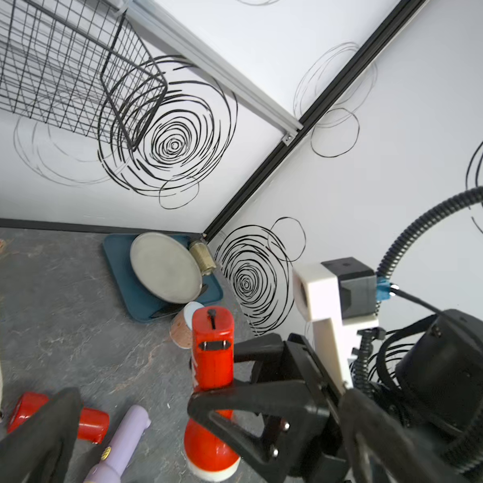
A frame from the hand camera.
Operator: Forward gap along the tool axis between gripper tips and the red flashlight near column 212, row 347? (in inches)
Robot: 2.6
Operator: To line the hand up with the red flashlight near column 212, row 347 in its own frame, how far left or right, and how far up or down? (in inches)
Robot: right: 0.1, down: 1.9
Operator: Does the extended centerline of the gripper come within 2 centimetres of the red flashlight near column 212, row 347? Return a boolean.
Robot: False
